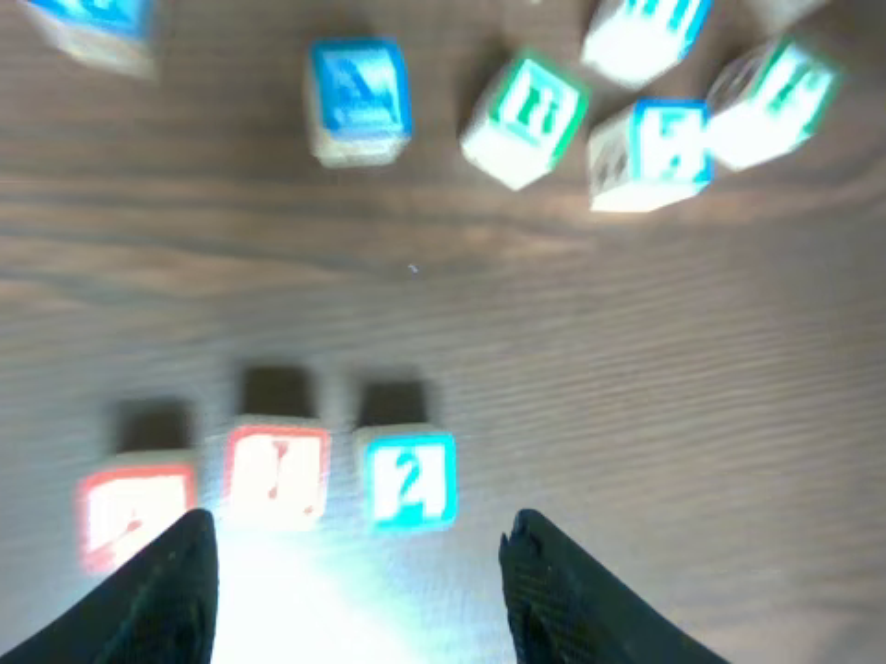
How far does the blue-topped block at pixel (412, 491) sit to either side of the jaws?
0.8in right
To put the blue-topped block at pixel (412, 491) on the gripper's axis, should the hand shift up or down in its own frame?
down
